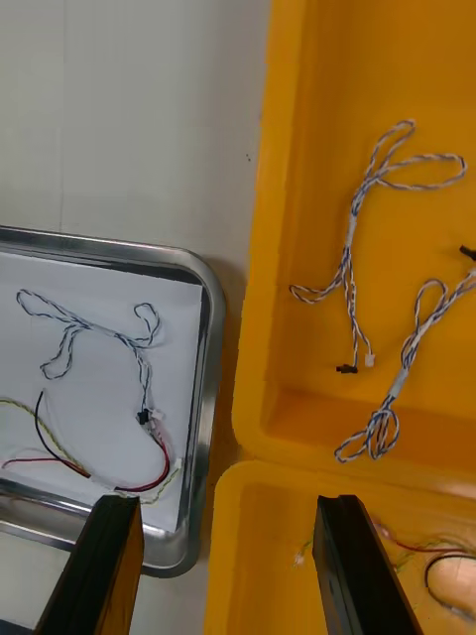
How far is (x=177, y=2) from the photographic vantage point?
253mm

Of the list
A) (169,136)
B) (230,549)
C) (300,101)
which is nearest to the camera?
(300,101)

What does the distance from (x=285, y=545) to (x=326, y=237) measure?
240 millimetres

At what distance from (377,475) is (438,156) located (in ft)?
0.629

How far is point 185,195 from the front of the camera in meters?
0.276

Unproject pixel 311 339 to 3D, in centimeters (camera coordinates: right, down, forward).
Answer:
(5.7, 1.6, 27.3)

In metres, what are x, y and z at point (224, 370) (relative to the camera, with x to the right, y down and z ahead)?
(-0.004, 0.040, 0.292)

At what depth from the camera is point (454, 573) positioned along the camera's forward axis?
0.283 meters

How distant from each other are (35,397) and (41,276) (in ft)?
0.343

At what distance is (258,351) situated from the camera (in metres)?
0.216

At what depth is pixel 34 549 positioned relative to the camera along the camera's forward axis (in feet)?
1.215

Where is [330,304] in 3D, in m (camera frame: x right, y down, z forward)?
(0.069, -0.009, 0.266)

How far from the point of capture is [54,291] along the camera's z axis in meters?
0.308

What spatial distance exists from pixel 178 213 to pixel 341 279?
122mm

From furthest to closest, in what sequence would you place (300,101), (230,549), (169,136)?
(169,136) → (230,549) → (300,101)

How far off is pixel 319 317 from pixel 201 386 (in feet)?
0.311

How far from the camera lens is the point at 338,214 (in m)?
0.254

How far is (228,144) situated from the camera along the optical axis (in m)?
0.264

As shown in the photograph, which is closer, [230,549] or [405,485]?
[405,485]

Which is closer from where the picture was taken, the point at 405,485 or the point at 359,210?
the point at 405,485

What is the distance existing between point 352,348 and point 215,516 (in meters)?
0.141

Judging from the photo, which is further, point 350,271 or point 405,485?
point 350,271

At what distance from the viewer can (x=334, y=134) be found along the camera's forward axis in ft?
0.805
